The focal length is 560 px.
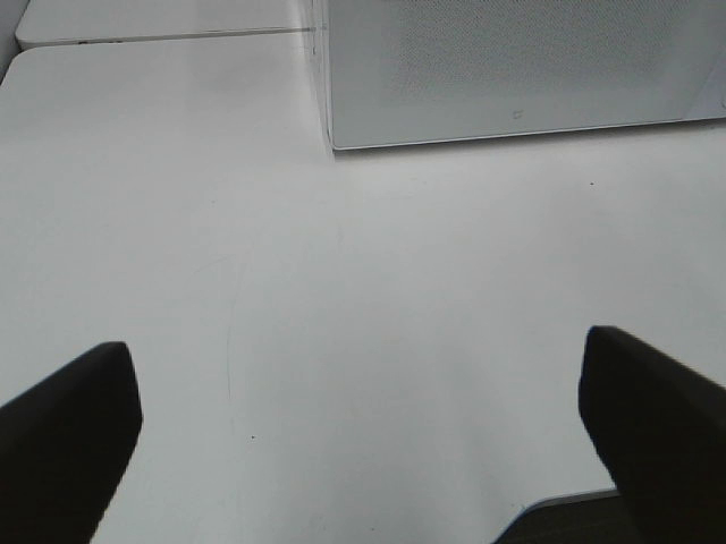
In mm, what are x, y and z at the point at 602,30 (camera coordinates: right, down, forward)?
(198, -178, 464)

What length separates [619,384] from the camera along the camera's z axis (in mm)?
106

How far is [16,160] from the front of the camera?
53.1 cm

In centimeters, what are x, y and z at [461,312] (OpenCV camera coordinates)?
(7.6, 5.0, 42.8)

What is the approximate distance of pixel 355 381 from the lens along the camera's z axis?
1.278 feet

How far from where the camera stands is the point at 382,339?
0.412m

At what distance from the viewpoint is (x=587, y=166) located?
0.536 meters

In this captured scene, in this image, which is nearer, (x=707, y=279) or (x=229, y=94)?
(x=707, y=279)

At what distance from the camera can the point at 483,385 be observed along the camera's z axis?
1.276 ft

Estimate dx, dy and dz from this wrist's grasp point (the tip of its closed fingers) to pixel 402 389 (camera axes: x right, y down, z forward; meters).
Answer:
(0.028, 0.066, 0.266)

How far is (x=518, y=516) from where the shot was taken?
335 mm

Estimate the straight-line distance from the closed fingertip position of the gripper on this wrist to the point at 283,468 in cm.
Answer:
25.9

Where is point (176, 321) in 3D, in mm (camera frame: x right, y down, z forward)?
(-138, 55, 419)

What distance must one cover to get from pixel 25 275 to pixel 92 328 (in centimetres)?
8.1

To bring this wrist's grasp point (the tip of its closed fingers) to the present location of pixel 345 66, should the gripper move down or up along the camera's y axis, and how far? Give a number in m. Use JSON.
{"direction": "up", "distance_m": 0.178}

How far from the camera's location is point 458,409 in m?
0.378

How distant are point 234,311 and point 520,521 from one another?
24.0cm

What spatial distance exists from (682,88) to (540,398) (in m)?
0.336

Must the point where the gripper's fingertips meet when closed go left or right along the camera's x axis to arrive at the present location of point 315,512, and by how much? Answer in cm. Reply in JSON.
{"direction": "left", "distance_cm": 2.7}

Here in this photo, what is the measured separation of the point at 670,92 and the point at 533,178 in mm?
149

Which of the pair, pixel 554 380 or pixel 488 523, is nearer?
pixel 488 523

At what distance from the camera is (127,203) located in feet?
1.629

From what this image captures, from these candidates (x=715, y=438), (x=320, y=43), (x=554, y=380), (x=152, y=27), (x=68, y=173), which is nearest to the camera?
(x=715, y=438)

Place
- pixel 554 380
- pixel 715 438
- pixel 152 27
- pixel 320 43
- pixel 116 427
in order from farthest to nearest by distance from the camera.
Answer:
pixel 152 27, pixel 320 43, pixel 554 380, pixel 116 427, pixel 715 438

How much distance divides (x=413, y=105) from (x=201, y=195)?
0.676 ft

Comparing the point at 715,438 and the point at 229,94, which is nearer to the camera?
the point at 715,438

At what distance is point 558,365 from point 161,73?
0.510m
